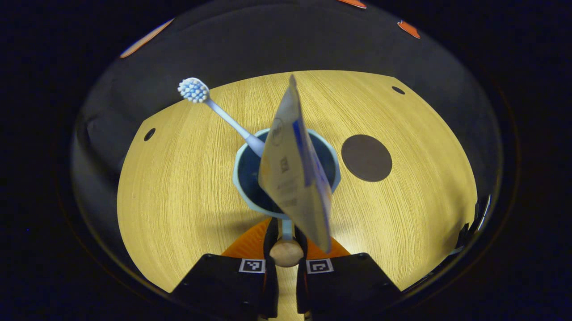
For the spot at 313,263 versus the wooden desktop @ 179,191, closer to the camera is the spot at 313,263.
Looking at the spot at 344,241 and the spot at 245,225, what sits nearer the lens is the spot at 344,241.
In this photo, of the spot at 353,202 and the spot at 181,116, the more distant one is the spot at 181,116.
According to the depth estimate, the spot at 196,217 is 218 millimetres from the camera.
